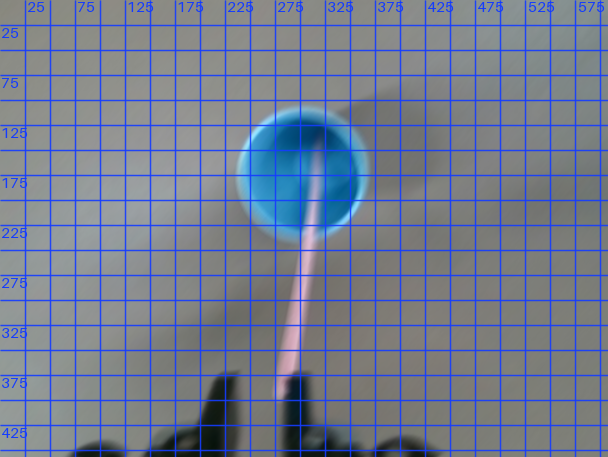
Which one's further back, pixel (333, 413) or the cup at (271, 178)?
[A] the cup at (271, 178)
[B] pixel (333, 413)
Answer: B
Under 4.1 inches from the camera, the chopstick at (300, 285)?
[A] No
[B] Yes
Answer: A
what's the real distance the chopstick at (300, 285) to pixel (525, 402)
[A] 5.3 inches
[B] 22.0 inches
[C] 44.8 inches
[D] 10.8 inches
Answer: D
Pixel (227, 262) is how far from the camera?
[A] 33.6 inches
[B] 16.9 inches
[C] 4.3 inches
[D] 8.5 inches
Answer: B
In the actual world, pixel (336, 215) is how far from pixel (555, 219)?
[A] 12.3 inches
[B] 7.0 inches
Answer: B
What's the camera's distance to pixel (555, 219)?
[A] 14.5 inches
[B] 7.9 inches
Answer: A
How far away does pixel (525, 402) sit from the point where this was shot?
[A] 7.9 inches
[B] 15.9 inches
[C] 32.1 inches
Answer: B
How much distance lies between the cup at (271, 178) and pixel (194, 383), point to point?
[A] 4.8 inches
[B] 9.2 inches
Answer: B
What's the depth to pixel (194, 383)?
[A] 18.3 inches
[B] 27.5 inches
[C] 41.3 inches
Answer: A
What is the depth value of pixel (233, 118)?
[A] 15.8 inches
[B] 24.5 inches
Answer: A
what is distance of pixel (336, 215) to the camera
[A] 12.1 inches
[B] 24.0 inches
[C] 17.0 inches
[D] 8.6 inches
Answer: A
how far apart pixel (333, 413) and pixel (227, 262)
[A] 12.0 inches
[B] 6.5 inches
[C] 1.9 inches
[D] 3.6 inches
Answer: B
